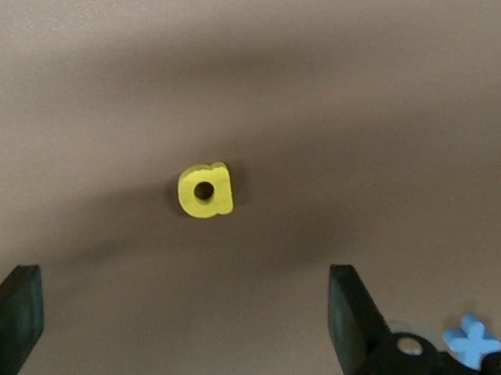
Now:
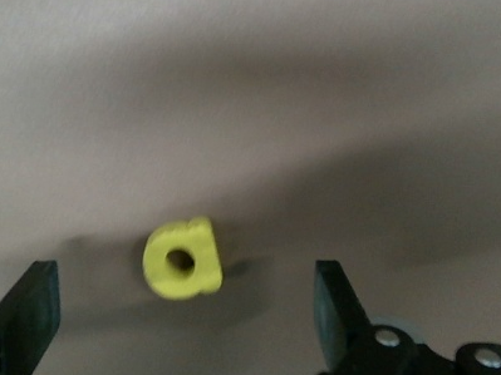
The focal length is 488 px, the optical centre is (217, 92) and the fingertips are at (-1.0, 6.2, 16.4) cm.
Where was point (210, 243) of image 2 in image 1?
[226, 180]
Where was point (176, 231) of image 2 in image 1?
[202, 171]
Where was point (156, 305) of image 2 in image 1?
[186, 222]
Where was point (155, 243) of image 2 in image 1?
[186, 179]
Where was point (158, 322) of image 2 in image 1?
[188, 235]
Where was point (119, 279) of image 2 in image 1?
[157, 205]
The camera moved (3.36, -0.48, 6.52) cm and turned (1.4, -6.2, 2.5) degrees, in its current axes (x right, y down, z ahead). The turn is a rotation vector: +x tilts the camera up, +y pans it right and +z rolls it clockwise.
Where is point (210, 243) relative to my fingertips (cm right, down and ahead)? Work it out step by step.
In image 1: (226, 180)
Lens distortion: small
Without the rotation = (226, 180) rotated by (-1.4, 6.2, -2.5) degrees = (283, 192)
Parallax in x = 283 - 210 = 73 px
Pixels from centre = 283 - 217 = 66 px
Depth = (focal length * move right - pixels from centre * move ahead) / parallax = (488 * 3.36 - 66 * 6.52) / 73 = (1639.68 - 430.32) / 73 = 1209.36 / 73 = 16.6 cm
Right of the camera = (x - centre x) * depth / focal length = (210 - 217) * 16.6 / 488 = -0.2 cm
Down from the camera = (y - centre y) * depth / focal length = (243 - 92) * 16.6 / 488 = 5.1 cm
Offset = (right, down, depth) - fingertips = (-0.2, 5.1, 16.6) - (-1.0, 6.2, 16.4) = (0.8, -1.1, 0.2) cm
If I closed now, would that point be between the fingertips? yes
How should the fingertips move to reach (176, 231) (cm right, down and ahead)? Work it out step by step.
In image 1: (202, 171)
Lens distortion: small
Without the rotation = (202, 171) rotated by (-1.4, 6.2, -2.5) degrees = (259, 183)
Parallax in x = 259 - 176 = 83 px
Pixels from centre = 259 - 217 = 42 px
Depth = (focal length * move right - pixels from centre * move ahead) / parallax = (488 * 3.36 - 42 * 6.52) / 83 = (1639.68 - 273.84) / 83 = 1365.84 / 83 = 16.5 cm
Right of the camera = (x - centre x) * depth / focal length = (176 - 217) * 16.5 / 488 = -1.4 cm
Down from the camera = (y - centre y) * depth / focal length = (231 - 92) * 16.5 / 488 = 4.7 cm
Offset = (right, down, depth) - fingertips = (-1.4, 4.7, 16.5) - (-1.0, 6.2, 16.4) = (-0.4, -1.5, 0.1) cm
If I closed now, would that point be between the fingertips? maybe
